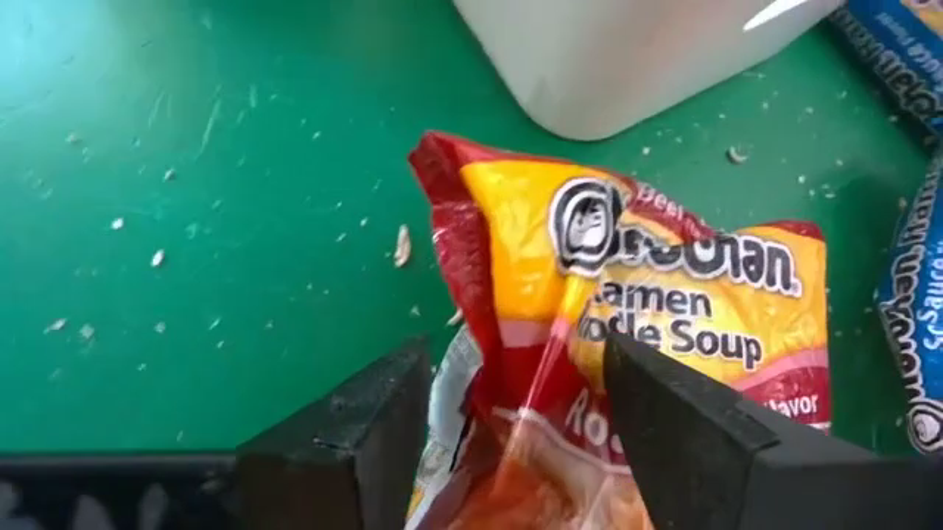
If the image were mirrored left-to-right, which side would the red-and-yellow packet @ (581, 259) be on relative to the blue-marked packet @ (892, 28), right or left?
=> right
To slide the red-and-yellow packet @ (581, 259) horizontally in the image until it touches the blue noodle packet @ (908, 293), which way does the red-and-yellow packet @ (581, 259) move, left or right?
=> right
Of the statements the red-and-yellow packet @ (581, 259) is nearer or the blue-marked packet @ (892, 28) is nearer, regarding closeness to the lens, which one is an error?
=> the blue-marked packet is nearer
